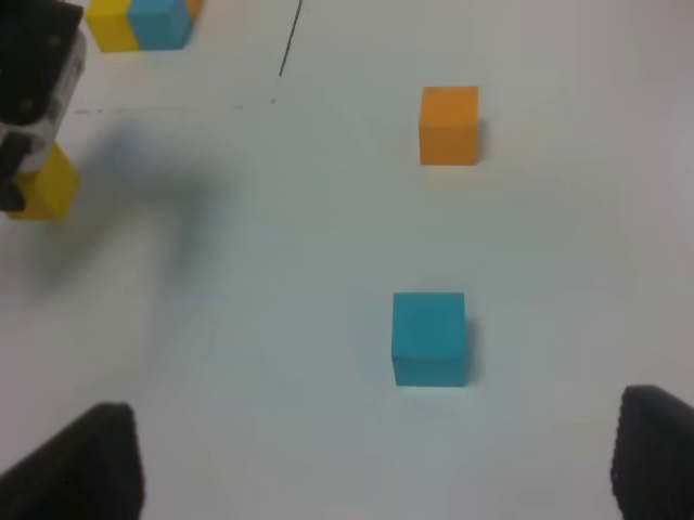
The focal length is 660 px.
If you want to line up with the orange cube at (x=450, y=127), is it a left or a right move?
With the gripper as reference, the orange cube at (x=450, y=127) sits to the right.
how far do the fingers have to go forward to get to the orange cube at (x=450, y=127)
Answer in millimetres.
The fingertips would draw even with the orange cube at (x=450, y=127) after a forward move of 356 mm.
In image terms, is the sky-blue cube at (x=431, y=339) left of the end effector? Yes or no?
No.
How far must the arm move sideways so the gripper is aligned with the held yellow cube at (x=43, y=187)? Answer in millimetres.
Lining my fingers up with the held yellow cube at (x=43, y=187) takes a sideways move of 177 mm to the left.
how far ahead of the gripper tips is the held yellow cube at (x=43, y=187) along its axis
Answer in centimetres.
The gripper's remaining advance to be level with the held yellow cube at (x=43, y=187) is 29.3 cm.
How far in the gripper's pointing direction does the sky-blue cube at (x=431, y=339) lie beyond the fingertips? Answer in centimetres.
The axial distance from the jaws to the sky-blue cube at (x=431, y=339) is 21.2 cm.
